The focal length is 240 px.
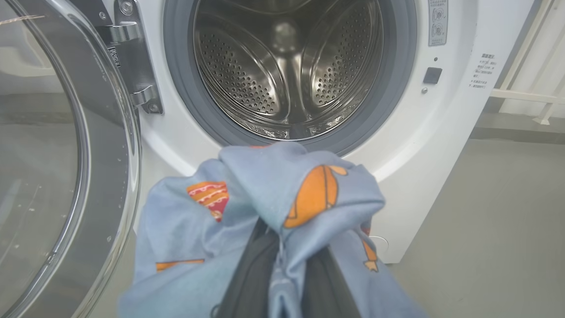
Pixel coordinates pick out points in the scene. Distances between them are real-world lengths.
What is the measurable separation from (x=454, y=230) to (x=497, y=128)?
87.0 centimetres

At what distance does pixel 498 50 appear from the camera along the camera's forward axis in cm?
28.9

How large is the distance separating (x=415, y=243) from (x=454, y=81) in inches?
18.33

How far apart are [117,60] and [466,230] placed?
0.88 m

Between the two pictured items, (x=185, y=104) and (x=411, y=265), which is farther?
(x=411, y=265)

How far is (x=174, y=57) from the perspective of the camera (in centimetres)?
29.7

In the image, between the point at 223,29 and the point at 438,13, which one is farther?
the point at 223,29

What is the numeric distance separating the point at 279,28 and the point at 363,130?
1.125ft

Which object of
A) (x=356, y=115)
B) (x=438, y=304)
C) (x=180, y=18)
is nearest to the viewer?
(x=180, y=18)

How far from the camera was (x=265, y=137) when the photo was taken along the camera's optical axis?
40.8 centimetres

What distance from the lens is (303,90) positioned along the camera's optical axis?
621 mm

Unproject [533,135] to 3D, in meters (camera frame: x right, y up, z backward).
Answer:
(1.342, 0.126, -1.191)

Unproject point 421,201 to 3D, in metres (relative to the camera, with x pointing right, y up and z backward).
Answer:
(0.256, -0.080, -0.437)

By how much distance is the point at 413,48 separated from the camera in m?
0.30

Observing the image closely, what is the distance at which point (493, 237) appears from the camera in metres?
0.65

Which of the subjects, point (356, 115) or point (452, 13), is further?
point (356, 115)

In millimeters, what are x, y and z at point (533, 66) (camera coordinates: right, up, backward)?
(1257, 468, -1105)

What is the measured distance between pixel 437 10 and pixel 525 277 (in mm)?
683

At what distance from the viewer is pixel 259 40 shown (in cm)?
58.4

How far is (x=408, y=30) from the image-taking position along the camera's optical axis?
0.29 meters

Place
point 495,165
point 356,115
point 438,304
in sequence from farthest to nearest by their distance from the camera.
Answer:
point 495,165
point 438,304
point 356,115

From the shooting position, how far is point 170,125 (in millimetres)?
351
